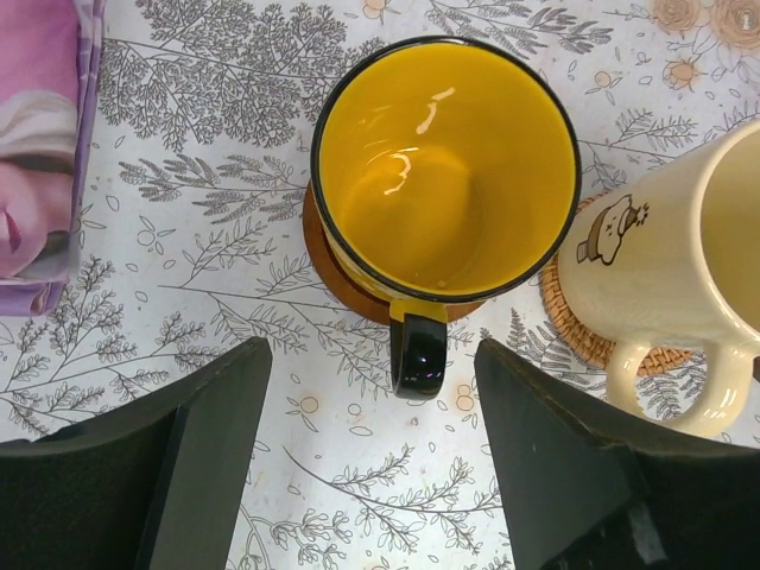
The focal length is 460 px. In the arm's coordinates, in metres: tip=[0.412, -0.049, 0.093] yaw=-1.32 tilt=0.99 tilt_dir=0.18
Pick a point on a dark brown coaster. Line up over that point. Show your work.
Dark brown coaster: at (349, 293)
Where the gripper would land: (355, 347)
Offset right in the picture ~ -0.004 m
Offset up in the picture ~ 0.026 m
Picture right, in the arm's axes = (cos(yaw), sin(yaw)) = (cos(-1.32), sin(-1.32)) = (0.248, -0.969)
Picture up, in the arm's axes = (-sin(yaw), cos(yaw)) = (0.969, 0.248)
Move = offset right * picture right + offset up * picture up = -0.004 * (0.248, -0.969) + 0.026 * (0.969, 0.248) = (0.024, 0.010) m
Target = tip + move = (0.412, -0.049) + (0.024, 0.010) = (0.436, -0.039) m
Length of the move = sqrt(0.024**2 + 0.010**2) = 0.026 m
Already lined up (within 0.02 m)? 0.026 >= 0.02, so no
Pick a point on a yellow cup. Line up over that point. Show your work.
Yellow cup: at (447, 160)
Where the gripper would land: (355, 347)
Offset right in the picture ~ 0.040 m
Offset up in the picture ~ 0.087 m
Picture right, in the arm's axes = (cos(yaw), sin(yaw)) = (cos(-1.32), sin(-1.32)) = (0.248, -0.969)
Picture up, in the arm's axes = (-sin(yaw), cos(yaw)) = (0.969, 0.248)
Move = offset right * picture right + offset up * picture up = 0.040 * (0.248, -0.969) + 0.087 * (0.969, 0.248) = (0.094, -0.017) m
Target = tip + move = (0.412, -0.049) + (0.094, -0.017) = (0.506, -0.066) m
Length of the move = sqrt(0.094**2 + (-0.017)**2) = 0.096 m
Already lined up (within 0.02 m)? 0.096 >= 0.02, so no
